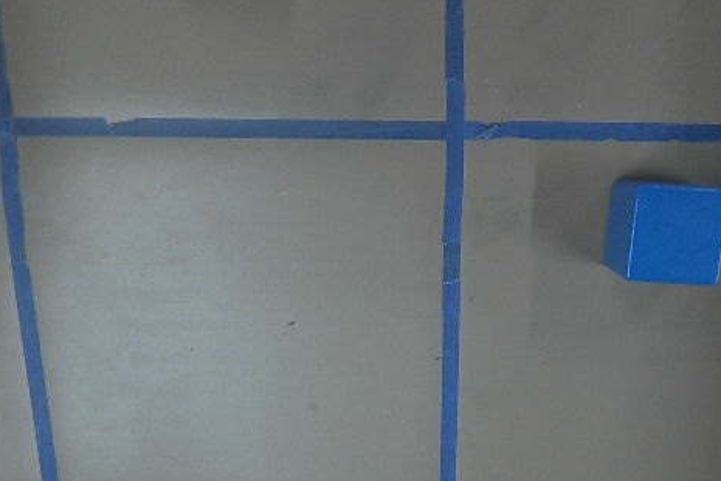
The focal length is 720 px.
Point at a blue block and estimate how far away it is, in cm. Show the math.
Pixel: (667, 228)
Endpoints: (662, 281), (672, 184)
Apparent size = sqrt((672 - 662)^2 + (281 - 184)^2) = 98 px
Real size: about 4.9 cm
Distance from the camera = focal length * real size / apparent size = 720 * 4.9 / 98 = 36.0 cm
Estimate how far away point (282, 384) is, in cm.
43.5
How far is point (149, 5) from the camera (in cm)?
38.0
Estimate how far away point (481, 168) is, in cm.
40.6
